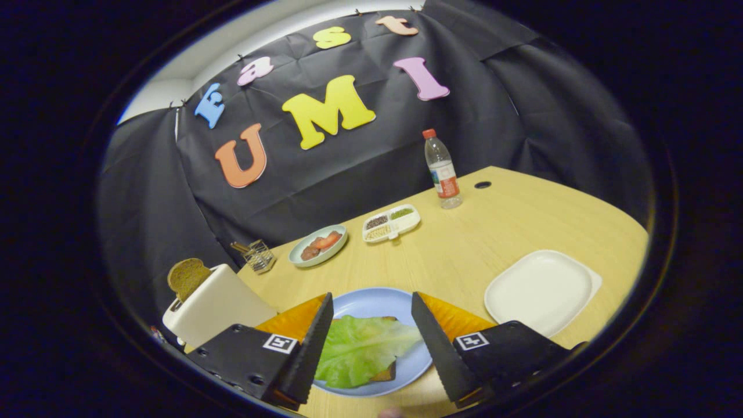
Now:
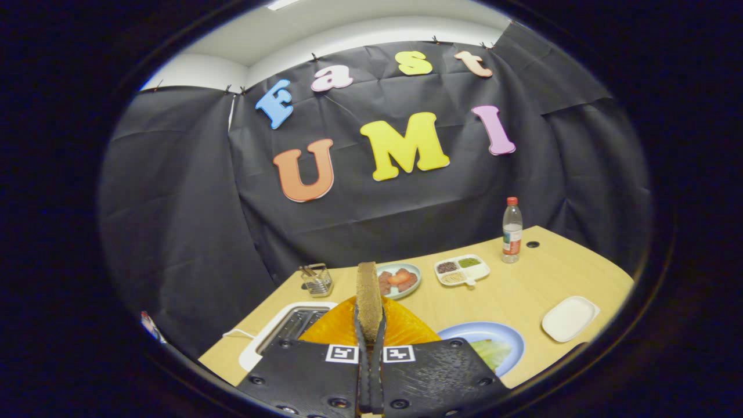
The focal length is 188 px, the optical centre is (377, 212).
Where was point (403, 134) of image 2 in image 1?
[322, 101]
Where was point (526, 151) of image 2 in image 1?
[467, 95]
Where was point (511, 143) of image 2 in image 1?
[443, 87]
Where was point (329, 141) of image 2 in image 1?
[258, 125]
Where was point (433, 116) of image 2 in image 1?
[351, 77]
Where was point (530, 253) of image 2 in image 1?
[479, 194]
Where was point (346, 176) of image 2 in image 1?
[278, 153]
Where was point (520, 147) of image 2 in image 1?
[458, 91]
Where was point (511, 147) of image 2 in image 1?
[443, 91]
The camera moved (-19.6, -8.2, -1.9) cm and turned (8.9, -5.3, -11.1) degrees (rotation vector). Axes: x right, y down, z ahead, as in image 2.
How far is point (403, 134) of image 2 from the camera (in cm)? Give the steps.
In image 1: (322, 101)
Lens distortion: too large to triangulate
Estimated depth ≈ 79.2 cm
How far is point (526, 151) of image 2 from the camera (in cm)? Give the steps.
In image 1: (467, 95)
Lens distortion: too large to triangulate
Estimated depth ≈ 71.0 cm
